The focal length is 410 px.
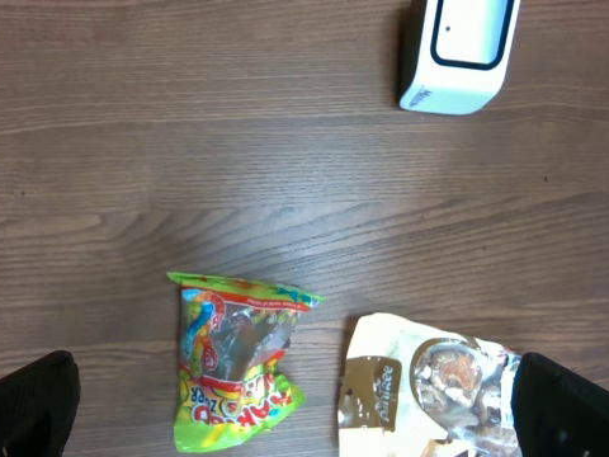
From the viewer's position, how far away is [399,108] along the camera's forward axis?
447mm

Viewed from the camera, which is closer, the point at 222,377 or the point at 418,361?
the point at 222,377

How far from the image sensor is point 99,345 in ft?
1.258

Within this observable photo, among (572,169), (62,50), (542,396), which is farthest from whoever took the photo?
(572,169)

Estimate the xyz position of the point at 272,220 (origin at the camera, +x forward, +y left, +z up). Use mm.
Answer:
(417, 33, 8)

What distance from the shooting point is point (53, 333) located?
378 mm

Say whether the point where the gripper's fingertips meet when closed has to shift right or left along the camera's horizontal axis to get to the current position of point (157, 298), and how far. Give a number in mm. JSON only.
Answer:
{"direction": "left", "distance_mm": 138}

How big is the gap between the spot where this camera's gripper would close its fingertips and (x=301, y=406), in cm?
34.6

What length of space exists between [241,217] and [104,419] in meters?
0.232

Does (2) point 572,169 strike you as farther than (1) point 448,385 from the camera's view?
Yes

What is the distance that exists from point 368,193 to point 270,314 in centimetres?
16.2

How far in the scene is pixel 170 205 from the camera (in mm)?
403

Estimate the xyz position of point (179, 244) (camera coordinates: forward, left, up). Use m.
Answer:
(0.401, 0.123, -0.016)

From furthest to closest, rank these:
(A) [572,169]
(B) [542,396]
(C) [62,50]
(A) [572,169] > (C) [62,50] > (B) [542,396]

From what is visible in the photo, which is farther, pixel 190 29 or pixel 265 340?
pixel 190 29

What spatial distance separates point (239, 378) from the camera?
1.188ft

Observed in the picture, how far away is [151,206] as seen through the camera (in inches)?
15.73

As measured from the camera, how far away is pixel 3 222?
37.7 centimetres

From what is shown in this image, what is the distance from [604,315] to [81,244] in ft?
1.848

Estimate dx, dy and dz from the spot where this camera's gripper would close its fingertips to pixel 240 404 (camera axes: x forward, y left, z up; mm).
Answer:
(271, 53, -123)

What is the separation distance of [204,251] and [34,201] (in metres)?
0.168

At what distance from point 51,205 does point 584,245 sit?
1.858 feet

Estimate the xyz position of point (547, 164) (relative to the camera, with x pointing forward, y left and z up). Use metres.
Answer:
(0.471, -0.273, 0.072)

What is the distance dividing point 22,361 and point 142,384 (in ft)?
0.369

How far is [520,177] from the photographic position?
0.464 m

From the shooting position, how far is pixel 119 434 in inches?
15.01

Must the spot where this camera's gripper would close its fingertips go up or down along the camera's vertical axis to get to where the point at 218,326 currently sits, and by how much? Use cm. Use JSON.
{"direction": "down", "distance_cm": 5.3}
